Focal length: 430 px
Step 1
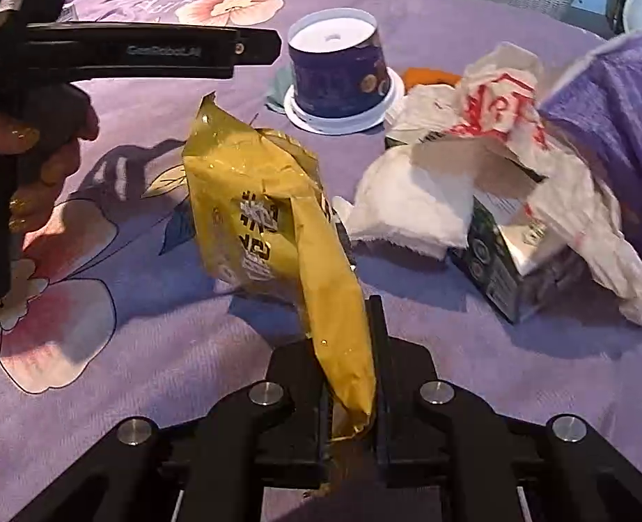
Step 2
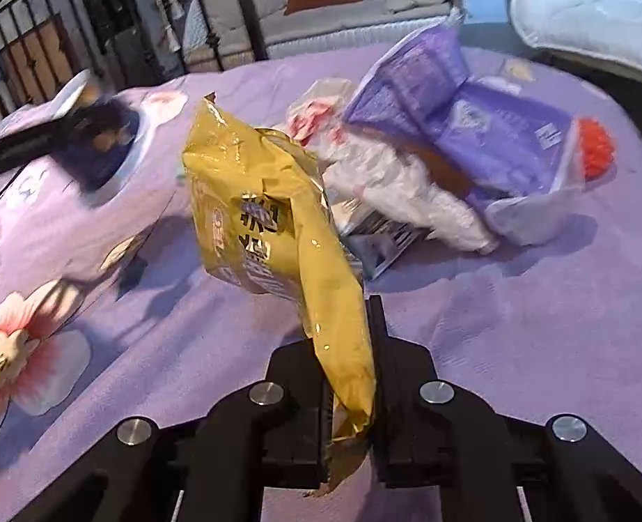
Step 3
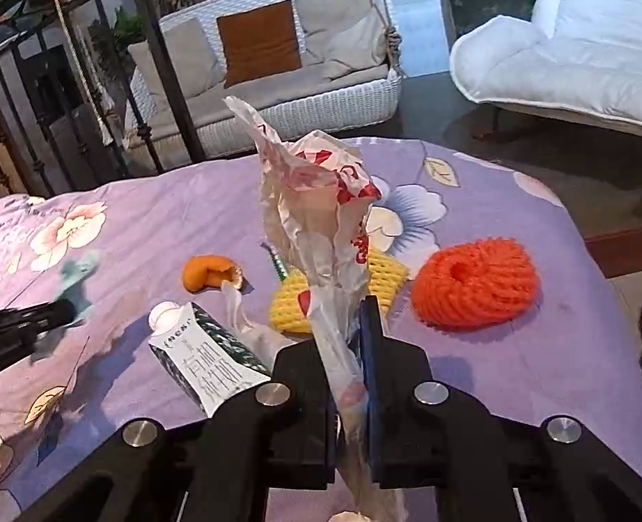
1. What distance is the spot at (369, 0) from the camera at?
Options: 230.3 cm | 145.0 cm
145.0 cm
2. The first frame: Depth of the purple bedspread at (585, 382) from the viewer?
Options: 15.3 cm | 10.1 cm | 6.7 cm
15.3 cm
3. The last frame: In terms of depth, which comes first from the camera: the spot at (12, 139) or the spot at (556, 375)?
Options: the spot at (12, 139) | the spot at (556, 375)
the spot at (556, 375)
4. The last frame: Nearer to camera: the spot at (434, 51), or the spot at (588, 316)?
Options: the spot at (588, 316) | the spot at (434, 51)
the spot at (588, 316)
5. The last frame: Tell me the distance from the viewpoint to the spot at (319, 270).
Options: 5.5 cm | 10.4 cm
10.4 cm
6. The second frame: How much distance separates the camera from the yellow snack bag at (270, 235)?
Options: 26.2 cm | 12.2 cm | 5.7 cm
12.2 cm
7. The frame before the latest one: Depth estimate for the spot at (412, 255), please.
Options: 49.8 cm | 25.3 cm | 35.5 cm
25.3 cm
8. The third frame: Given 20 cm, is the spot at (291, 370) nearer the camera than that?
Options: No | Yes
Yes
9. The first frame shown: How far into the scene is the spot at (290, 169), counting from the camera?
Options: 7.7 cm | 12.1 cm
12.1 cm
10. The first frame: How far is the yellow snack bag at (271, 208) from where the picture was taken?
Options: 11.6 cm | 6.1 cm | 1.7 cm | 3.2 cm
11.6 cm
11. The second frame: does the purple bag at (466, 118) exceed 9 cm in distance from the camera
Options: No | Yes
Yes
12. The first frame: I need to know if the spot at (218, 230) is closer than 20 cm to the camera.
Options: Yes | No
Yes
